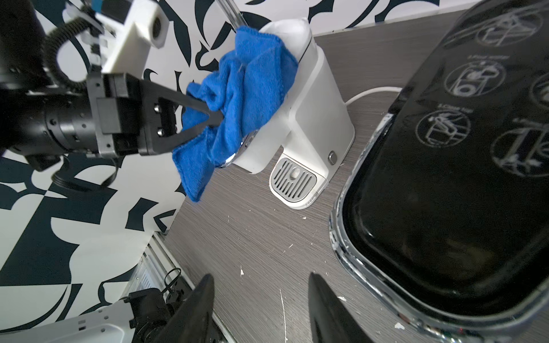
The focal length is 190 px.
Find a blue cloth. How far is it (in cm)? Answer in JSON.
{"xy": [246, 89], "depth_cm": 19.3}
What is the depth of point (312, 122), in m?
0.27
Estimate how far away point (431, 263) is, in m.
0.09
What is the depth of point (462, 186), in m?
0.09
